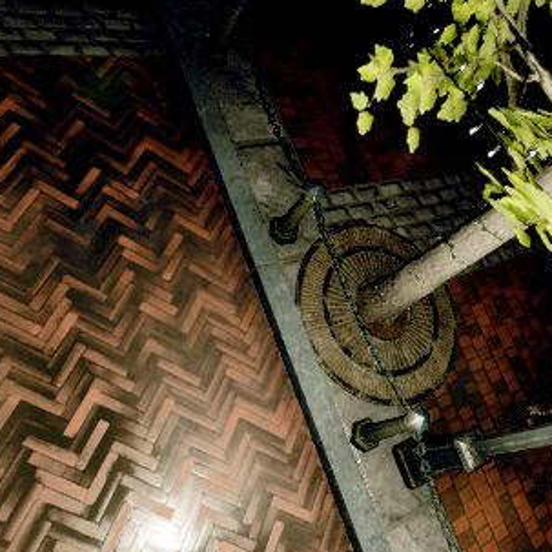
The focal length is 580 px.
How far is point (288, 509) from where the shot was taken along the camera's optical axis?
15.8 ft

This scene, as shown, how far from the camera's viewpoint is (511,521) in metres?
5.44

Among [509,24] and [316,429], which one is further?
[316,429]

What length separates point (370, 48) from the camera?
7.11m

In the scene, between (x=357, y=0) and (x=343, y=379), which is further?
(x=357, y=0)

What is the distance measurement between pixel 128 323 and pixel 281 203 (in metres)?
1.82

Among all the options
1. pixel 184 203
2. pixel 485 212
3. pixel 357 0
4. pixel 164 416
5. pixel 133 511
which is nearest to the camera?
pixel 485 212

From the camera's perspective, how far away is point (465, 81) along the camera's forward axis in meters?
2.08

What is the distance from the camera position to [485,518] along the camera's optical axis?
17.5ft

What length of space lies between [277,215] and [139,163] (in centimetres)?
133

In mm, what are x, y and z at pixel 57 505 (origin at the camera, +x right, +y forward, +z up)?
(-1427, 4255, -1524)

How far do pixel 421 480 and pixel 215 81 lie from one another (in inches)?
168

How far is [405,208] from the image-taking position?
6.32 meters

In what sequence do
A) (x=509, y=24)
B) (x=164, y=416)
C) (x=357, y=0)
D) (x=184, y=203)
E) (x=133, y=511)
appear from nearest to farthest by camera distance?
(x=509, y=24)
(x=133, y=511)
(x=164, y=416)
(x=184, y=203)
(x=357, y=0)

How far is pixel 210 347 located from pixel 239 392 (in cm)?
45

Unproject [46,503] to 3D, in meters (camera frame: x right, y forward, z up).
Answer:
(-1.49, 4.24, -1.50)

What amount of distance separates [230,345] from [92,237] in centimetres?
144

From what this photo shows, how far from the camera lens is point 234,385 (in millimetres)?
5015

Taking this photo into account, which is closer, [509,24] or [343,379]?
[509,24]

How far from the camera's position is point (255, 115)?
19.5 feet

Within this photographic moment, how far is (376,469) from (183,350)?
1937 mm

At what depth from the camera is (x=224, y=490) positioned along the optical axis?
4686mm

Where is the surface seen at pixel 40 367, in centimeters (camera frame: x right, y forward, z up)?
(-165, 452, -64)
